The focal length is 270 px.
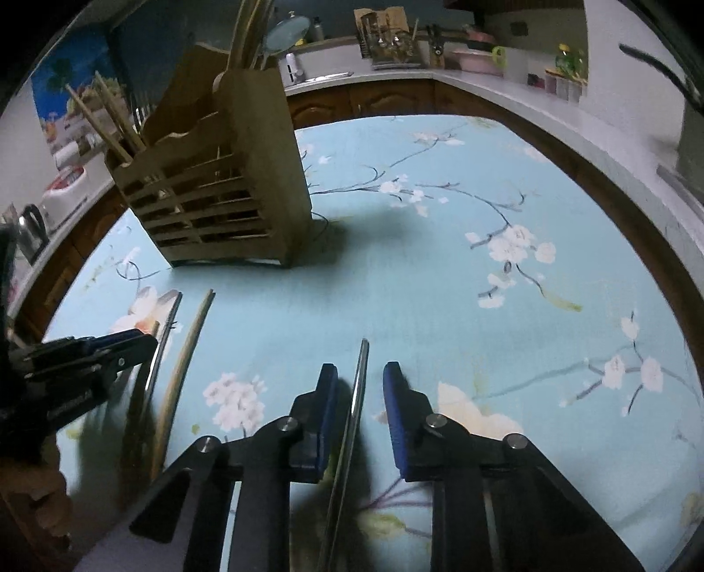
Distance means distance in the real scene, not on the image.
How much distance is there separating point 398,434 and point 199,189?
175mm

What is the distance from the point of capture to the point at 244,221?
163 millimetres

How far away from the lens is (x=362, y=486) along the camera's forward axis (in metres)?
0.10

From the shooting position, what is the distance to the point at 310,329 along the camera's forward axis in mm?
150

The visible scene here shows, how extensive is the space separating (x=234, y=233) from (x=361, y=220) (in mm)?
98

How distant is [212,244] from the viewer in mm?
184

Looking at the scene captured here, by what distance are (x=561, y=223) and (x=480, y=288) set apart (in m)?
0.12

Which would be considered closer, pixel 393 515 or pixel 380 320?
pixel 393 515

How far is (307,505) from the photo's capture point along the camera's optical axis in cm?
9.2

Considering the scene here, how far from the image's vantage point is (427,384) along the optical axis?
12.0cm

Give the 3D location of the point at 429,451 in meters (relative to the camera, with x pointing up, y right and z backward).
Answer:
(-0.041, 0.020, -0.064)

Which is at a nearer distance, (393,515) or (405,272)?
(393,515)

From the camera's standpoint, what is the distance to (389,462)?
10.0cm

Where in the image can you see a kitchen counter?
(506, 88)

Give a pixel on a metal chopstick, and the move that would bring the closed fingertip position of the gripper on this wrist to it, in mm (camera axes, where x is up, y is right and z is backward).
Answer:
(357, 392), offset (-6, -1, 6)

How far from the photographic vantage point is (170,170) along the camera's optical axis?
131 millimetres

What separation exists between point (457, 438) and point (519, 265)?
134mm

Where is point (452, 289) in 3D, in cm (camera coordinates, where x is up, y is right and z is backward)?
(0.7, 5.6, -15.2)

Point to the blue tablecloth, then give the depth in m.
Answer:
(440, 263), 0.166 m

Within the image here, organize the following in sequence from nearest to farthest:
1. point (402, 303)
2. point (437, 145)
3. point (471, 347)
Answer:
point (471, 347) < point (402, 303) < point (437, 145)
